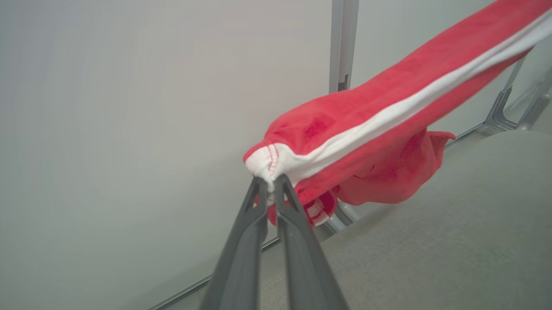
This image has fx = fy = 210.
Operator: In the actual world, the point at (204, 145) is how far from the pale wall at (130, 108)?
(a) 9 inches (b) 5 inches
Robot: (b) 5 inches
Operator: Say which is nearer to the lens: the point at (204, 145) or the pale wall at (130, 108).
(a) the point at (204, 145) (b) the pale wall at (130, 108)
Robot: (b) the pale wall at (130, 108)
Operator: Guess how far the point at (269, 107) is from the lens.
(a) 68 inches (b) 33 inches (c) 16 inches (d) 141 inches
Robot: (c) 16 inches
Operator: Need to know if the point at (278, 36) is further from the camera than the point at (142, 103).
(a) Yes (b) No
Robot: (a) Yes
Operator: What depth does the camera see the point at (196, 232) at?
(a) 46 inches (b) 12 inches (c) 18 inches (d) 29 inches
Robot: (c) 18 inches
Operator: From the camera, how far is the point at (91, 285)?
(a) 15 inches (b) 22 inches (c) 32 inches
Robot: (a) 15 inches
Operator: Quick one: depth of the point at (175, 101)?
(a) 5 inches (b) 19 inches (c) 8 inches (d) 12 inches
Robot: (d) 12 inches
